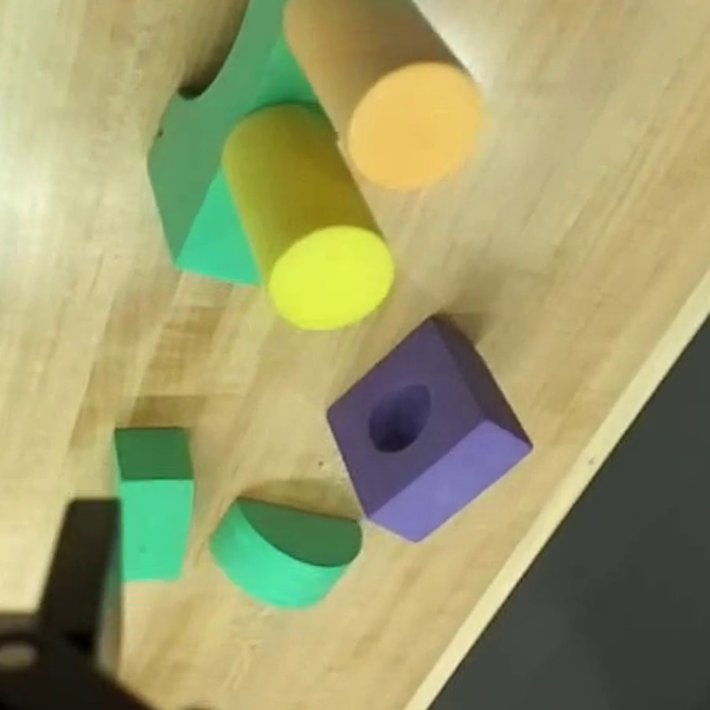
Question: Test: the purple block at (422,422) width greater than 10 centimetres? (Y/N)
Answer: N

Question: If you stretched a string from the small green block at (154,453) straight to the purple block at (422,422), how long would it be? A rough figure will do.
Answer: 13 centimetres

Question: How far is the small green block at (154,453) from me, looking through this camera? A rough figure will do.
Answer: 56 centimetres

